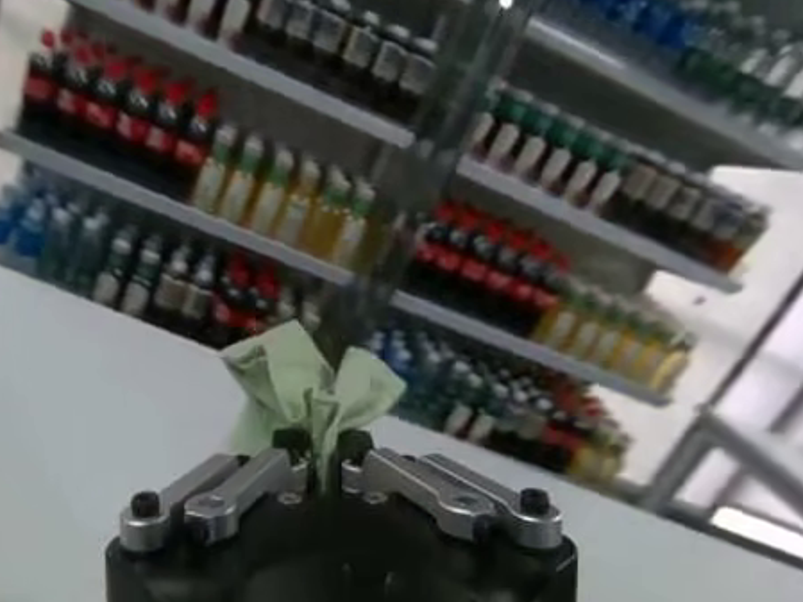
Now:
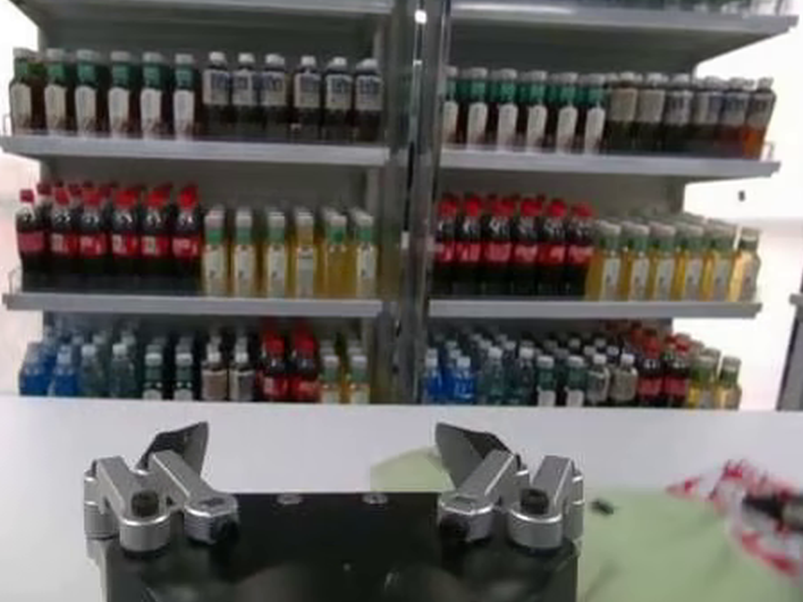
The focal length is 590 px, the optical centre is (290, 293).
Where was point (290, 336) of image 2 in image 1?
[255, 271]
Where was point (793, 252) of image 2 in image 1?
[717, 367]
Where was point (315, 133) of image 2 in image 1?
[351, 91]
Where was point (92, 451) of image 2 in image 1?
[59, 347]
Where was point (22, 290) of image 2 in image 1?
[13, 131]
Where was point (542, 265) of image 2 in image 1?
[507, 296]
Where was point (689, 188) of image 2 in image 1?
[658, 276]
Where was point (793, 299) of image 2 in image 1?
[698, 407]
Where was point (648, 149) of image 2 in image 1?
[642, 230]
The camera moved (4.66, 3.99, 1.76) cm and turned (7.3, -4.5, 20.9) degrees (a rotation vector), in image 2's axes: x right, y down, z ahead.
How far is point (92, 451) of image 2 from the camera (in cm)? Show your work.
In image 1: (59, 347)
Lens distortion: small
With the camera's turn undone = (59, 347) rotated by (-7.3, 4.5, -20.9) degrees = (152, 492)
Disparity in x = 152 - 92 = 60 px
Pixels from centre = 152 - 290 = -138 px
Depth = (focal length * move right - pixels from centre * move ahead) / disparity = (590 * 4.66 - (-138) * 1.76) / 60 = (2749.4 - (-242.88)) / 60 = 2992.28 / 60 = 49.9 cm
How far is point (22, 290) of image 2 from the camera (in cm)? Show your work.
In image 1: (13, 131)
Lens distortion: small
With the camera's turn undone = (13, 131) rotated by (-7.3, 4.5, -20.9) degrees = (47, 307)
Disparity in x = 47 - 22 = 25 px
Pixels from centre = 47 - 290 = -243 px
Depth = (focal length * move right - pixels from centre * move ahead) / disparity = (590 * 4.66 - (-243) * 1.76) / 25 = (2749.4 - (-427.68)) / 25 = 3177.08 / 25 = 127.1 cm
